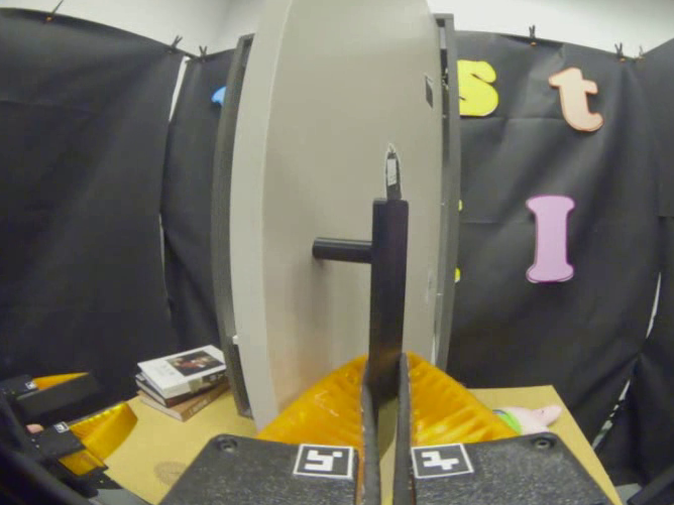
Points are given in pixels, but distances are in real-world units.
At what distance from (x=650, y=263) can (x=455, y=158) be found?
3.185 feet

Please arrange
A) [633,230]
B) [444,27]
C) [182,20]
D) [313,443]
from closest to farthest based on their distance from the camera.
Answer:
[313,443], [444,27], [633,230], [182,20]

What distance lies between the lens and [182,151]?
114.2cm

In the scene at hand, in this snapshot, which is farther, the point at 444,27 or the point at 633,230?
the point at 633,230

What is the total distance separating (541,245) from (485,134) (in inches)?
17.63

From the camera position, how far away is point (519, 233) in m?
0.901

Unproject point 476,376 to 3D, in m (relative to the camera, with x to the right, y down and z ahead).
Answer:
(0.483, 0.518, 1.012)

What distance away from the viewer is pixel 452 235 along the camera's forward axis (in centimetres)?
42.5

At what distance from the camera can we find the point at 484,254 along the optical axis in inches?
37.35

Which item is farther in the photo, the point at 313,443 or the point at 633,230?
the point at 633,230

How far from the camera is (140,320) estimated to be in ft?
3.563

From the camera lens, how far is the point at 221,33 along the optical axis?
118.2 cm

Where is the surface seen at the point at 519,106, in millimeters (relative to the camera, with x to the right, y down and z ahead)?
(595, -552, 852)

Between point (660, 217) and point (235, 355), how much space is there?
1344 mm

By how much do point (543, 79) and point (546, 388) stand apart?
4.011 feet

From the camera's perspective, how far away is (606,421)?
849mm

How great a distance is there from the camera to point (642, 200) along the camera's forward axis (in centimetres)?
71.1

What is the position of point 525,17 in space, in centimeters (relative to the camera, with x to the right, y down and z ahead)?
(69.5, -104.0, 77.7)

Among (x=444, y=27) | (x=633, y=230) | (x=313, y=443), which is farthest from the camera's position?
(x=633, y=230)

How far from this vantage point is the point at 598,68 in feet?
2.295

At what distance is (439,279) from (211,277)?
3.089 ft

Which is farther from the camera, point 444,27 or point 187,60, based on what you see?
point 187,60

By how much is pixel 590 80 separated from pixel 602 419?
5.170ft
